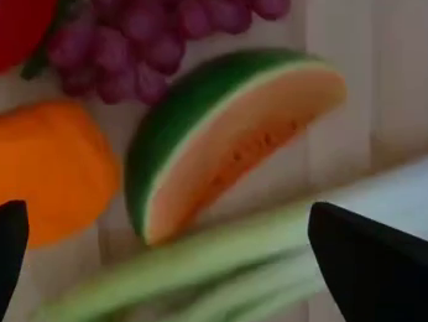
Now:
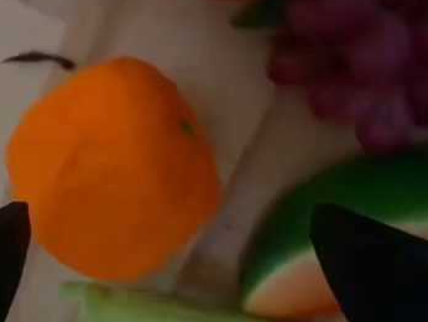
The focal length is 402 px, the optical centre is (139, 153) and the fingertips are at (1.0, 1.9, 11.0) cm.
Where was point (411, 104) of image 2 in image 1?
[153, 67]
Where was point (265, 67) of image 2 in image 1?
[63, 91]
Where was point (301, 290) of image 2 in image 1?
[169, 208]
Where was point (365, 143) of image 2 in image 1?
[146, 101]
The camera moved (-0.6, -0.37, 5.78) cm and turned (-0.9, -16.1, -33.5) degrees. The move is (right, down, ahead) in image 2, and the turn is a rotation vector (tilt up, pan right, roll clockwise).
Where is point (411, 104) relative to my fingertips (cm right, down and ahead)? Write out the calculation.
Match in image 1: (153, 67)
Lens distortion: small
Corrected for the turn = (153, 67) rotated by (0.9, 16.1, 33.5) degrees = (316, 112)
Shift in x = 316 − 411 = -95 px
Pixels from centre = 316 − 139 = 177 px
Depth = (focal length × move right − pixels from centre × move ahead) / shift = (402 × (-0.6) − 177 × 5.78) / (-95) = (-241.2 − 1023.06) / (-95) = -1264.26 / (-95) = 13.3 cm
Right of the camera = (x − centre x) × depth / focal length = (411 − 139) × 13.3 / 402 = 9.0 cm
Down from the camera = (y − centre y) × depth / focal length = (104 − 153) × 13.3 / 402 = -1.6 cm
From the fingertips = (right, down, depth) − fingertips = (9.0, -1.6, 13.3) − (1.0, 1.9, 11.0) = (8.0, -3.5, 2.3) cm
Would closing now pinch that exact spot? no
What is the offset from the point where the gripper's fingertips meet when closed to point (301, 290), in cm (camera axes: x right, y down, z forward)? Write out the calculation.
Match in image 1: (169, 208)
Lens distortion: small
Corrected for the turn = (169, 208) rotated by (0.9, 16.1, 33.5) degrees = (245, 245)
Shift in x = 245 − 301 = -56 px
Pixels from centre = 245 − 139 = 106 px
Depth = (focal length × move right − pixels from centre × move ahead) / shift = (402 × (-0.6) − 106 × 5.78) / (-56) = (-241.2 − 612.68) / (-56) = -853.88 / (-56) = 15.2 cm
Right of the camera = (x − centre x) × depth / focal length = (301 − 139) × 15.2 / 402 = 6.1 cm
Down from the camera = (y − centre y) × depth / focal length = (290 − 153) × 15.2 / 402 = 5.2 cm
From the fingertips = (right, down, depth) − fingertips = (6.1, 5.2, 15.2) − (1.0, 1.9, 11.0) = (5.1, 3.3, 4.2) cm
Would closing now pinch that exact spot? no
